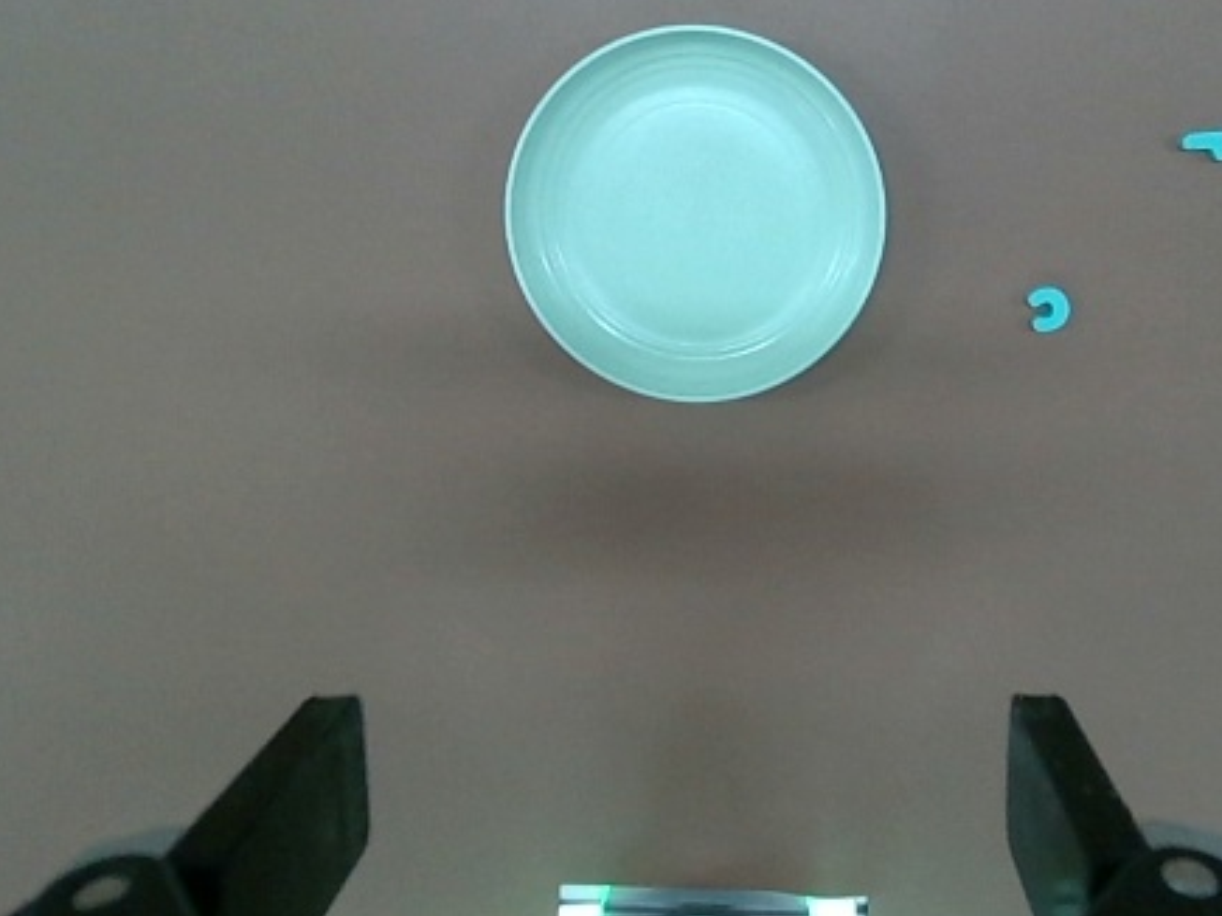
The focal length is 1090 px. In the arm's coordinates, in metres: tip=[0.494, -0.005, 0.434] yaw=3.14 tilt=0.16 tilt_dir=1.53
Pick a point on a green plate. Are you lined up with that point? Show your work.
Green plate: at (698, 203)
Going straight down, the gripper lands at: (743, 224)
Gap right in the image ≈ -0.024 m
Gap up in the image ≈ 0.011 m
Image right, in the arm's axes = (cos(yaw), sin(yaw)) = (cos(3.14), sin(3.14)) = (-1.000, 0.002)
Image up, in the arm's axes = (-sin(yaw), cos(yaw)) = (-0.002, -1.000)
Move = gap right × image right + gap up × image up = -0.024 × (-1.000, 0.002) + 0.011 × (-0.002, -1.000) = (0.024, -0.011) m
Target = tip + move = (0.494, -0.005) + (0.024, -0.011) = (0.518, -0.016) m
Distance to move = √(0.024² + (-0.011)²) = 0.026 m
Lined up (within 0.02 m)? 0.026 ≥ 0.02, so no
